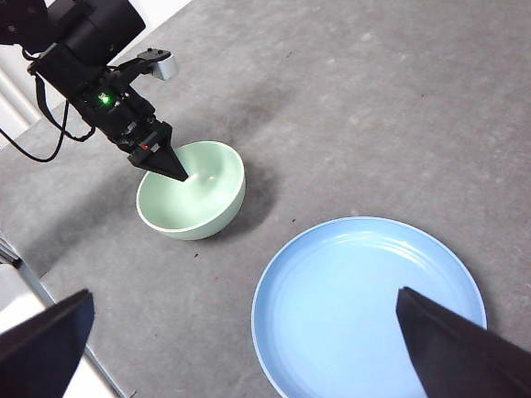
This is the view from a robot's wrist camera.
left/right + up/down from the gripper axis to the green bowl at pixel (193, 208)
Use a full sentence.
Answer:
To center the green bowl at pixel (193, 208) on the tool axis, the gripper moves 6.5 centimeters to the left and 12.7 centimeters down.
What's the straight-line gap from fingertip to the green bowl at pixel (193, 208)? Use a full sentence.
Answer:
Measured from the fingertips, the green bowl at pixel (193, 208) is 41.3 centimeters away.
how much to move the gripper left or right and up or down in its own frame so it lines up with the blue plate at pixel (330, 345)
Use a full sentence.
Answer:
To center the blue plate at pixel (330, 345) on the tool axis, the gripper moves 7.8 centimeters to the right and 18.6 centimeters down.
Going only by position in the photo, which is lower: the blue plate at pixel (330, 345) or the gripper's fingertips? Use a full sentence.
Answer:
In the photo, the blue plate at pixel (330, 345) appears lower than the gripper's fingertips.
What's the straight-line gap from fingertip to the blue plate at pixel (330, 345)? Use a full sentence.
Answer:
Measured from the fingertips, the blue plate at pixel (330, 345) is 28.4 centimeters away.
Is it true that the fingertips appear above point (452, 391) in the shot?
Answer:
Yes.
